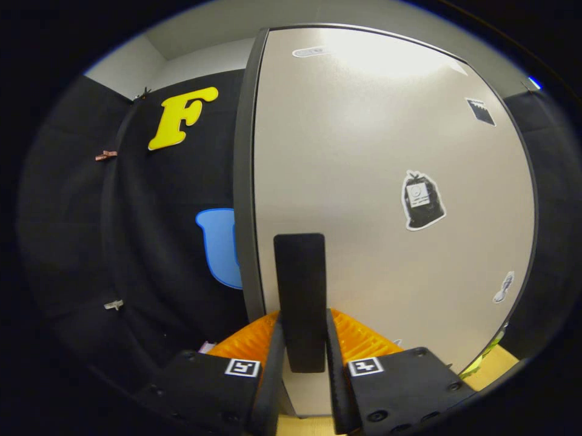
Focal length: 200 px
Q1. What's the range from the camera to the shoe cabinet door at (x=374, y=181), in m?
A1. Roughly 0.145 m

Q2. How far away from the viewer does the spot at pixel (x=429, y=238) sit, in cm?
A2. Roughly 14.1 cm

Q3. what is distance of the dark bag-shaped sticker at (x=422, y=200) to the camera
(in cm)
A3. Roughly 14.0 cm

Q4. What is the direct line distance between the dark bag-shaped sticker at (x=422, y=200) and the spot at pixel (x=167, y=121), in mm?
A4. Roughly 913 mm

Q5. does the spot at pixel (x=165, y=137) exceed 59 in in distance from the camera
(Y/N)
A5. N

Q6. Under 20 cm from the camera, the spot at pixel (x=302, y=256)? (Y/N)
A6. Y

